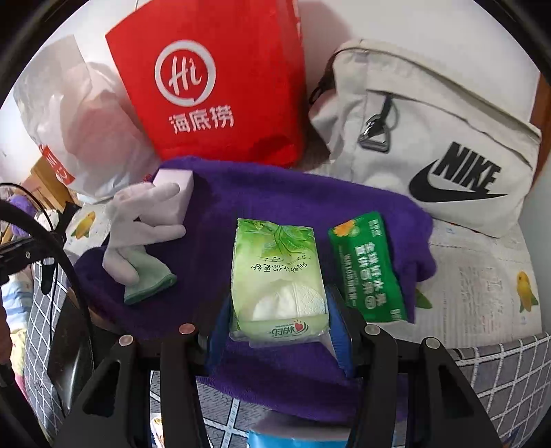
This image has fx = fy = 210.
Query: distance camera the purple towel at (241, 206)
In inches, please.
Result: 9.6
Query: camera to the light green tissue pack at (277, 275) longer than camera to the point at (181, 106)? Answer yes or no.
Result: No
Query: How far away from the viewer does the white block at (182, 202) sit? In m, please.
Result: 0.228
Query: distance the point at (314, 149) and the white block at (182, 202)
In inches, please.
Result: 7.8
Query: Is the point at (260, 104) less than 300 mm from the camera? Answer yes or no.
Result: Yes
